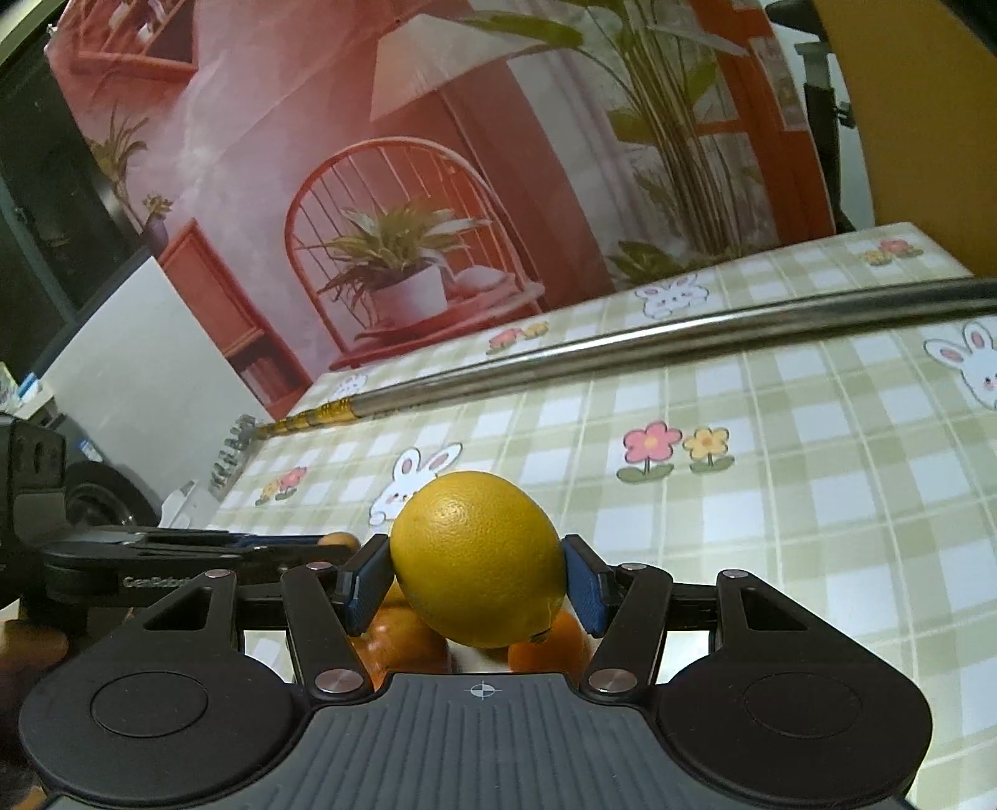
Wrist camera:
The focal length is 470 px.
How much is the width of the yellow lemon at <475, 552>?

~4.5 centimetres.

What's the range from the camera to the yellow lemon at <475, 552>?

~11.5 centimetres.

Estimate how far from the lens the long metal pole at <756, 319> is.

~30.0 centimetres.

